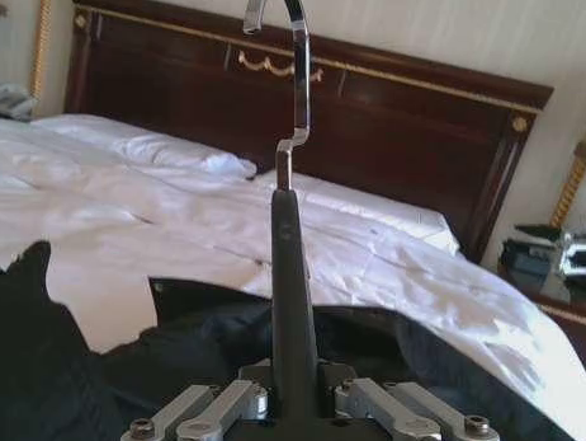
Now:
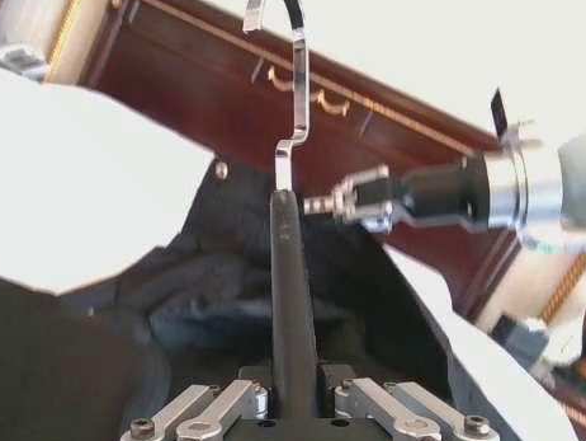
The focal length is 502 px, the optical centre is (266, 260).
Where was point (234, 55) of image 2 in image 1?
[204, 48]
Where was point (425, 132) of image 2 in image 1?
[400, 80]
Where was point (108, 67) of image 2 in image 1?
[88, 86]
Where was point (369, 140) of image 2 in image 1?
[350, 100]
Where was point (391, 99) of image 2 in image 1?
[361, 56]
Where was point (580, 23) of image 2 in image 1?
out of view
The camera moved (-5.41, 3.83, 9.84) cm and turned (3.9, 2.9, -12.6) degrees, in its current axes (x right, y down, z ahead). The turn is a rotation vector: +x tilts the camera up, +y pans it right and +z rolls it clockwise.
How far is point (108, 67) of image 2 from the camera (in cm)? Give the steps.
Match in image 1: (88, 86)
Lens distortion: small
Corrected for the turn = (88, 86) rotated by (-3.9, -2.9, 12.6) degrees = (102, 84)
Parallax in y = 84 - 67 = 17 px
Pixels from centre = 84 - 260 = -176 px
Depth = (focal length * move down - pixels from centre * move ahead) / parallax = (502 * 3.83 - (-176) * 9.84) / 17 = (1922.66 - (-1731.84)) / 17 = 3654.5 / 17 = 215.0 cm
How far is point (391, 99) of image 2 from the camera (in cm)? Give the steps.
Match in image 1: (361, 56)
Lens distortion: small
Corrected for the turn = (361, 56) rotated by (-3.9, -2.9, 12.6) degrees = (370, 118)
Parallax in x = 370 - 391 = -21 px
Pixels from centre = 370 - 266 = 104 px
Depth = (focal length * move right - pixels from centre * move ahead) / parallax = (502 * (-5.41) - 104 * 9.84) / (-21) = (-2715.82 - 1023.36) / (-21) = -3739.18 / (-21) = 178.1 cm
